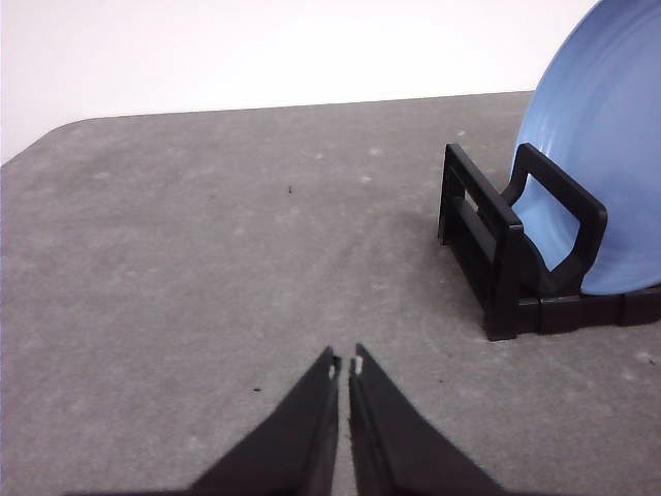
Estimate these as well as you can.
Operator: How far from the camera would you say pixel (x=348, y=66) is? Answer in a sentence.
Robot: The depth is 672 mm.
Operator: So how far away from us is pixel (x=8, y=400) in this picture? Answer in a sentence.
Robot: I'd estimate 263 mm.
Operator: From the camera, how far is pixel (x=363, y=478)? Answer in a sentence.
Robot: Pixel (x=363, y=478) sits about 92 mm away.
